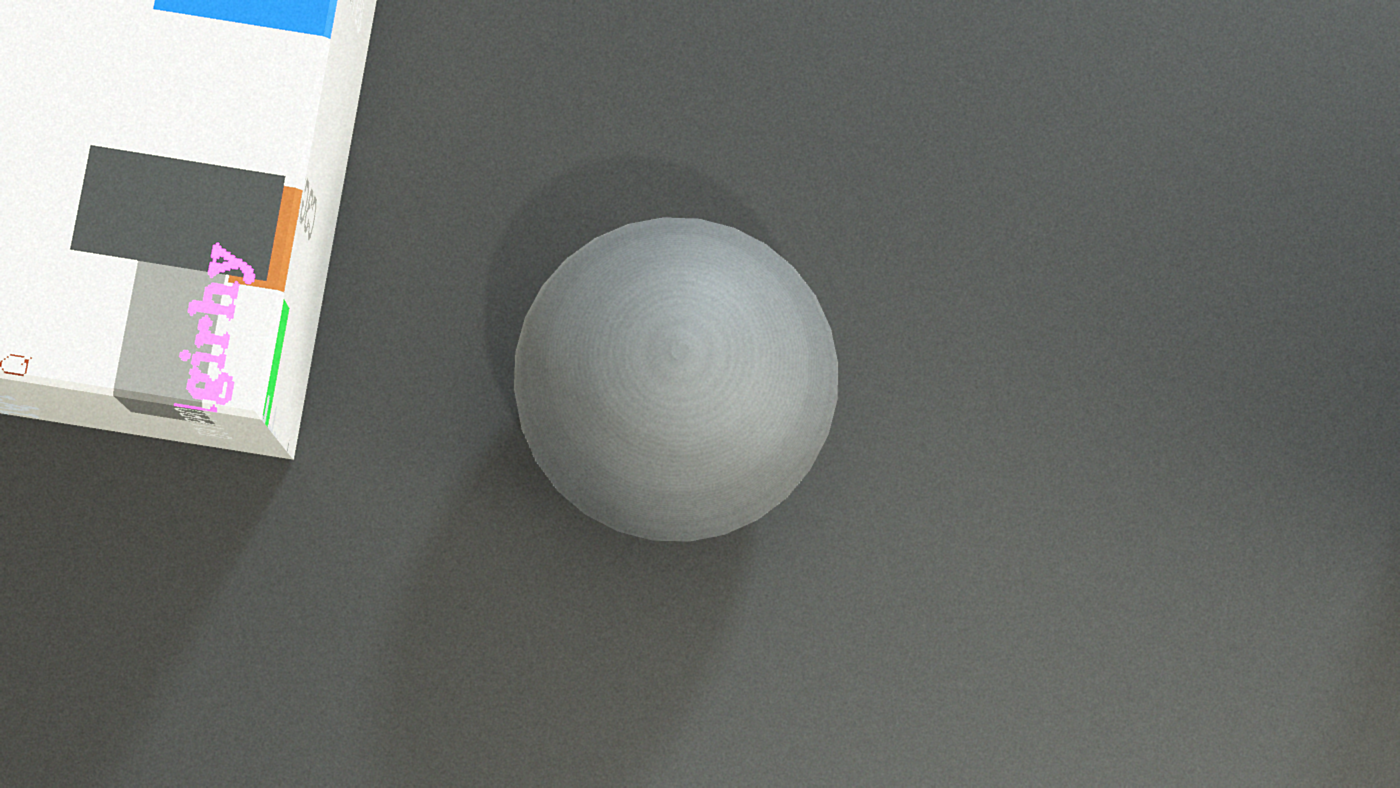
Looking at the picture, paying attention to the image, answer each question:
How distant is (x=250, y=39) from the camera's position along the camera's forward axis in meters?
0.334

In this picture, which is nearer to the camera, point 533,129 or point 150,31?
point 150,31

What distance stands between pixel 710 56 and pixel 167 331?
0.086 m

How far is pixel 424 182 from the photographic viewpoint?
37.0 cm

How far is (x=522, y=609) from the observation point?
36.1 centimetres

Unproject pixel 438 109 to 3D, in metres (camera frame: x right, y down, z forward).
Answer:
(-0.034, -0.037, 0.371)

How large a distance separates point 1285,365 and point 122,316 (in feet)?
0.492

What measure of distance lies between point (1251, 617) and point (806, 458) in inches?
2.65

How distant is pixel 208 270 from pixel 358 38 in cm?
4.6

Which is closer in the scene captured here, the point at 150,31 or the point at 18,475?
the point at 150,31

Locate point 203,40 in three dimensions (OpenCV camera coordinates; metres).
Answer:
(-0.059, -0.042, 0.334)

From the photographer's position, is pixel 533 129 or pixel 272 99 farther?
pixel 533 129

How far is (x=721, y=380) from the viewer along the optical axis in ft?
1.073

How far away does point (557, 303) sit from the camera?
335 mm

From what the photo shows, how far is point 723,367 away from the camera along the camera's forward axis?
32.7 cm

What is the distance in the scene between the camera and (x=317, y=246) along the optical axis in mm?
353

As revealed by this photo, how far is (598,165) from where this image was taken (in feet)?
1.216

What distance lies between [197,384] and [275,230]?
20 millimetres

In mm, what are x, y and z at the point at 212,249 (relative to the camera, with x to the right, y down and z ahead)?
(-57, -17, 330)

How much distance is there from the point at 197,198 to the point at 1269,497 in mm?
143

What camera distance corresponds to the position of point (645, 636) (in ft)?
1.185
